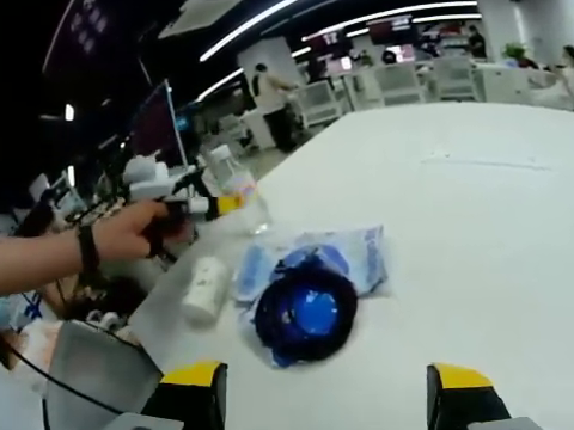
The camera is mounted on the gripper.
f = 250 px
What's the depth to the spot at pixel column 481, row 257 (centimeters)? roughly 23.4cm
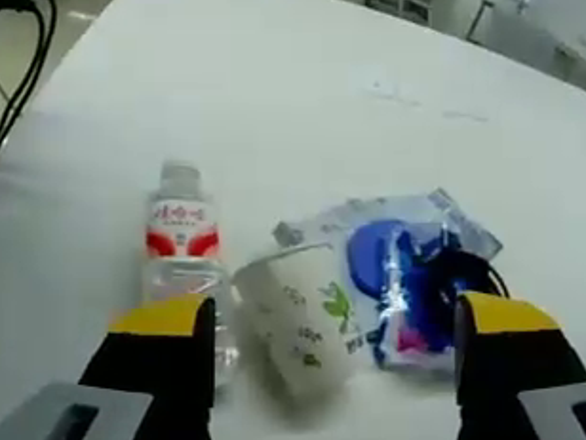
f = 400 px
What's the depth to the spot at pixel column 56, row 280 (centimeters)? roughly 24.5cm
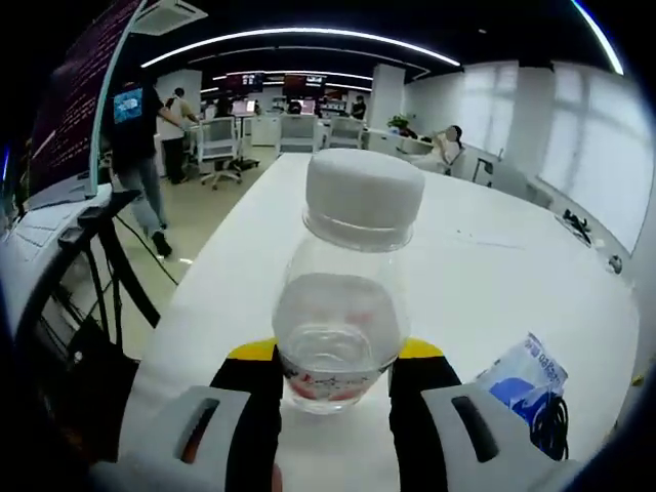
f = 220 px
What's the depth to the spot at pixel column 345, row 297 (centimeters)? roughly 6.4cm
